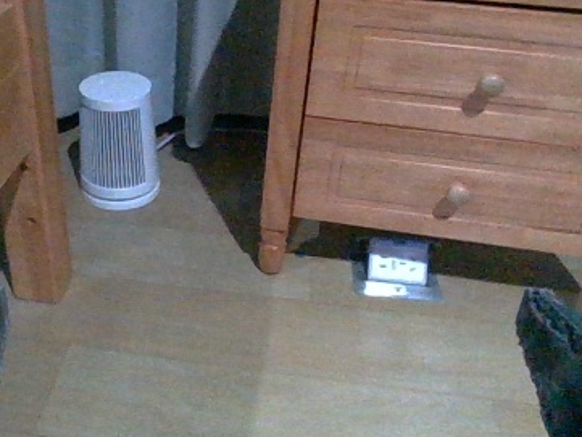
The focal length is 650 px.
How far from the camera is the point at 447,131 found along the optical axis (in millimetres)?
740

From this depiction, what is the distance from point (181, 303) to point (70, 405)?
201 millimetres

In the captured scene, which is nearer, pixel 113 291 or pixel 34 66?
pixel 34 66

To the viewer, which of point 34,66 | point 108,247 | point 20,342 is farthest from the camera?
point 108,247

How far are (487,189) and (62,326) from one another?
0.537 meters

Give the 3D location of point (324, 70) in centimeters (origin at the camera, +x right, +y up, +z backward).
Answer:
(3.7, 16.4, -71.4)

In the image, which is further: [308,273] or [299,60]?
[308,273]

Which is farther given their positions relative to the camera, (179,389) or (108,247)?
(108,247)

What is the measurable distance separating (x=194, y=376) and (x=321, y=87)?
1.181 feet

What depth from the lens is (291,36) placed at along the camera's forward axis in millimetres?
693

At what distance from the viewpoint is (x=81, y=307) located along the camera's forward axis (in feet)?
2.676

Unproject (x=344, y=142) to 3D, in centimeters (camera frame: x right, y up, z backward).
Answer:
(6.1, 8.9, -76.2)

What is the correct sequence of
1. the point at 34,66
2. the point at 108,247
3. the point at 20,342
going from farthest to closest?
the point at 108,247 > the point at 20,342 > the point at 34,66

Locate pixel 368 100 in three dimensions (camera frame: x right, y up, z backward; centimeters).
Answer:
(8.5, 13.2, -72.8)

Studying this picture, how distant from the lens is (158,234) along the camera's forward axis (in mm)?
955

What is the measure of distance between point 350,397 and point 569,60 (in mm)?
427

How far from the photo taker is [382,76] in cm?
71.0

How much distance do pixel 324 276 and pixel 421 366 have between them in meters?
0.181

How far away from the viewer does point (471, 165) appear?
2.497 ft

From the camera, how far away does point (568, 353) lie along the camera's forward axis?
0.310ft

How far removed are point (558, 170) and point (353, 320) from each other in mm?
300

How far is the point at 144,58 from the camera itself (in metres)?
0.914

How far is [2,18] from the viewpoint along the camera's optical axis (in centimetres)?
54.1
